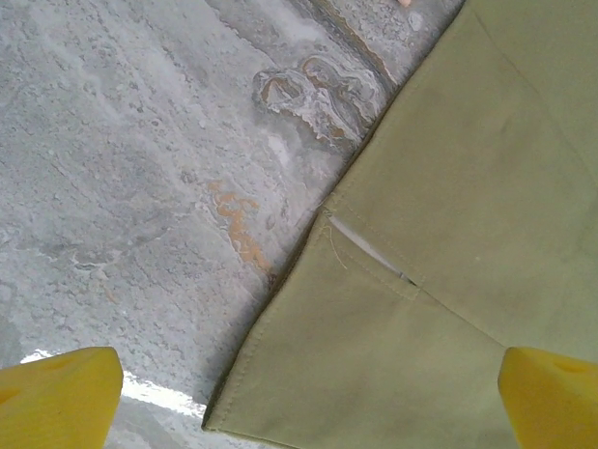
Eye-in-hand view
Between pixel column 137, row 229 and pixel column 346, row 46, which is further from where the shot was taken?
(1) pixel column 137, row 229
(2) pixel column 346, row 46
2
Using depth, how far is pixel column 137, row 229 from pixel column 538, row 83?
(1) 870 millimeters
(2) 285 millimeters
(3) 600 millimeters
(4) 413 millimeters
2
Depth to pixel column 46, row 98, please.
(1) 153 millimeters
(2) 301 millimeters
1
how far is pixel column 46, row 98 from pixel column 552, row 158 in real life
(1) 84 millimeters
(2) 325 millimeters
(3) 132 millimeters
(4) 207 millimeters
2
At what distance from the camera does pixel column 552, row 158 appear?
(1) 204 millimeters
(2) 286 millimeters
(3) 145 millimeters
2
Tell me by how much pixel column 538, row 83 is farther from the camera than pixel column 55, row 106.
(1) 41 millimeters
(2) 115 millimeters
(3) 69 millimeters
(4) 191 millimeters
2
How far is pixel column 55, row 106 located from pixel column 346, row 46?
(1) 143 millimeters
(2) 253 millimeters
1
